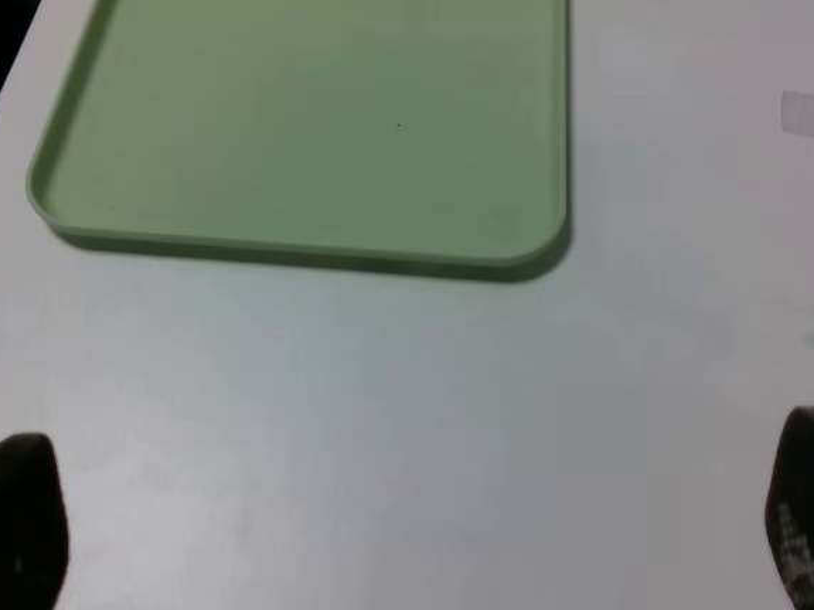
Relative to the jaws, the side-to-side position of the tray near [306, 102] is 4.2 centimeters left.
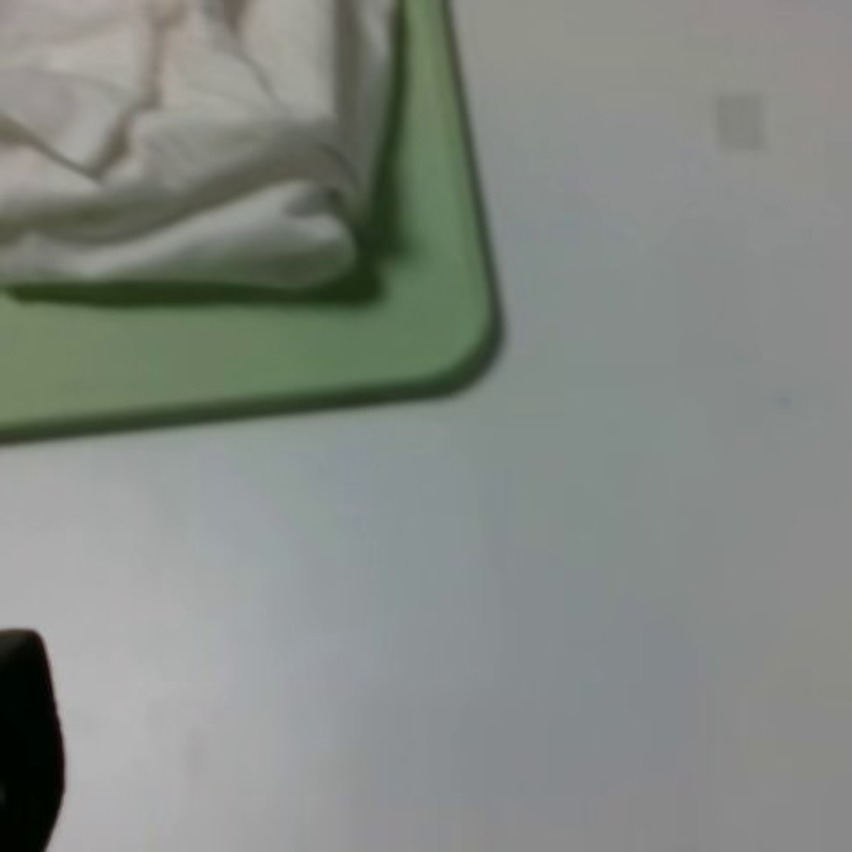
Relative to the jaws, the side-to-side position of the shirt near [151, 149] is 11.4 centimeters left.
